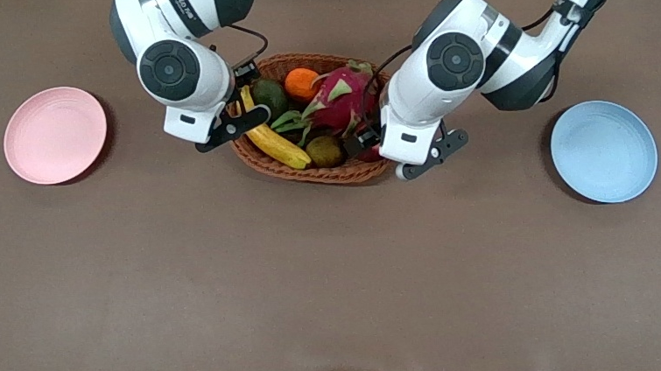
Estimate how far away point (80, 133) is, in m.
1.13
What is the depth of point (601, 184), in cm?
107.5
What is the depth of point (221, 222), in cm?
107.2
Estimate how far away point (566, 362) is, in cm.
97.4
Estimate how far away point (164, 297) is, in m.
1.03
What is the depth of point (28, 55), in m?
1.19
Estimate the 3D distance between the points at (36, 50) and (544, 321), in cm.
112.0
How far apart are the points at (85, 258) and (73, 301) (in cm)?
7.5
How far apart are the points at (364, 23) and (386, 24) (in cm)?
4.6
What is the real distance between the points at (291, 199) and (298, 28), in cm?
36.4
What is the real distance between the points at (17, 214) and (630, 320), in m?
1.12
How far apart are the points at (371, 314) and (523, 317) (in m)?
0.26
